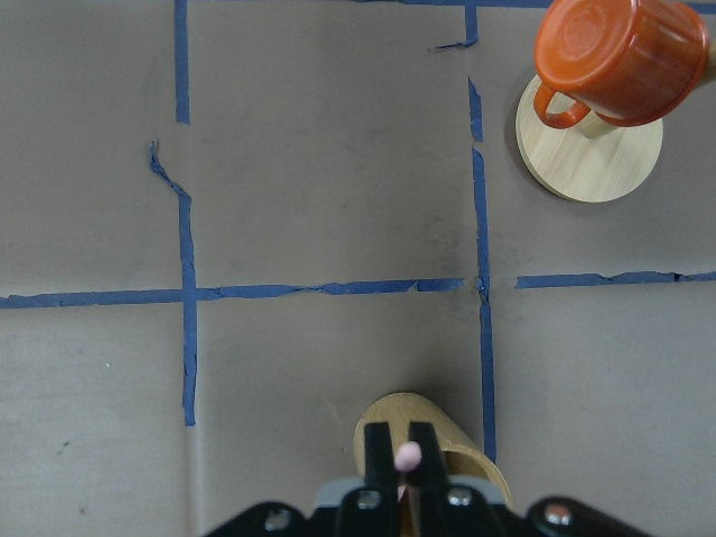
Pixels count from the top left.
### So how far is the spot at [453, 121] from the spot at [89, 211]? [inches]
about 11.6 inches

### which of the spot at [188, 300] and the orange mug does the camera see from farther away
the spot at [188, 300]

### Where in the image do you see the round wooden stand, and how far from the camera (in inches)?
[589, 154], 16.8 inches

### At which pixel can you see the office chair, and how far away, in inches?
This photo doesn't show any office chair.

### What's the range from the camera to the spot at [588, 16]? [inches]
about 11.3 inches

